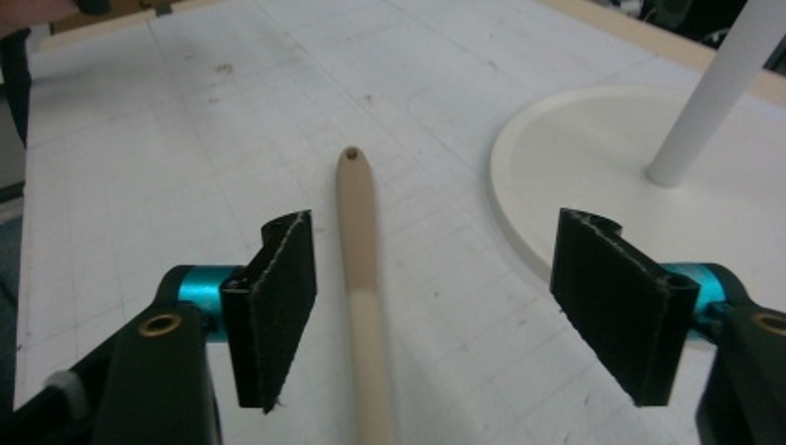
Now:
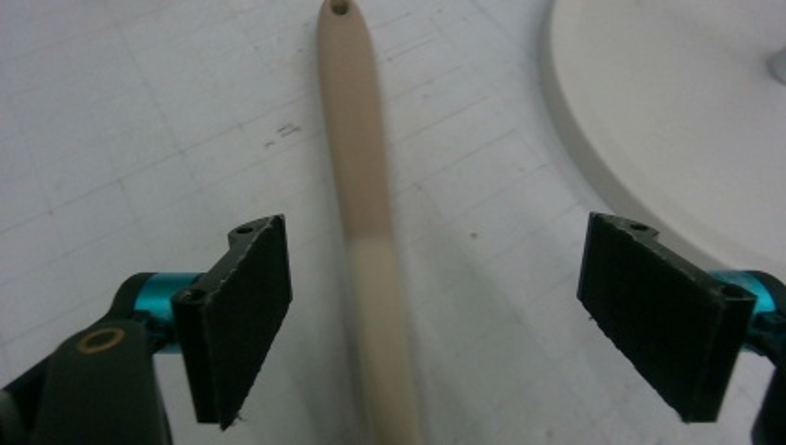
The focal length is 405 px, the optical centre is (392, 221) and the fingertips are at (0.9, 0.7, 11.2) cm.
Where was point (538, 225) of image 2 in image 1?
[482, 286]
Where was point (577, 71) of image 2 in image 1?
[508, 184]
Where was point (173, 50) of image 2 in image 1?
[247, 186]
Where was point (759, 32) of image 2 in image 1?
[640, 151]
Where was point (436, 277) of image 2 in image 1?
[408, 321]
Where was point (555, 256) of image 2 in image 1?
[493, 307]
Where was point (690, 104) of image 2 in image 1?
[588, 200]
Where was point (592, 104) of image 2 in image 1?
[517, 204]
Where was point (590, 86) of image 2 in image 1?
[516, 193]
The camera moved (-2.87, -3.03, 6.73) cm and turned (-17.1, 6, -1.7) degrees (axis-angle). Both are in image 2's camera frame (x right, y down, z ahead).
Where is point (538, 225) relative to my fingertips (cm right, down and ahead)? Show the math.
Match in image 1: (482, 286)
Lens distortion: small
With the camera's turn undone = (482, 286) rotated by (17.1, -6, 1.7) degrees = (438, 166)
Disparity in x = 438 − 538 = -100 px
Pixels from centre = 438 − 392 = 46 px
Depth = (focal length × move right − pixels from centre × move ahead) ÷ disparity = (405 × (-2.87) − 46 × 6.73) ÷ (-100) = (-1162.35 − 309.58) ÷ (-100) = -1471.93 ÷ (-100) = 14.7 cm
Right of the camera = (x − centre x) × depth ÷ focal length = (538 − 392) × 14.7 ÷ 405 = 5.3 cm
Down from the camera = (y − centre y) × depth ÷ focal length = (225 − 221) × 14.7 ÷ 405 = 0.1 cm
From the fingertips = (right, down, depth) − fingertips = (5.3, 0.1, 14.7) − (0.9, 0.7, 11.2) = (4.4, -0.6, 3.5) cm
Would closing now pinch that exact spot? no
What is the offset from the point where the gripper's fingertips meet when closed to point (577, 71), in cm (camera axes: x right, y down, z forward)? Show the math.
Match in image 1: (508, 184)
Lens distortion: small
With the camera's turn undone = (508, 184) rotated by (17.1, -6, 1.7) degrees = (473, 60)
Disparity in x = 473 − 577 = -104 px
Pixels from centre = 473 − 392 = 81 px
Depth = (focal length × move right − pixels from centre × move ahead) ÷ disparity = (405 × (-2.87) − 81 × 6.73) ÷ (-104) = (-1162.35 − 545.13) ÷ (-104) = -1707.48 ÷ (-104) = 16.4 cm
Right of the camera = (x − centre x) × depth ÷ focal length = (577 − 392) × 16.4 ÷ 405 = 7.5 cm
Down from the camera = (y − centre y) × depth ÷ focal length = (71 − 221) × 16.4 ÷ 405 = -6.1 cm
From the fingertips = (right, down, depth) − fingertips = (7.5, -6.1, 16.4) − (0.9, 0.7, 11.2) = (6.6, -6.8, 5.2) cm
Would closing now pinch that exact spot? no
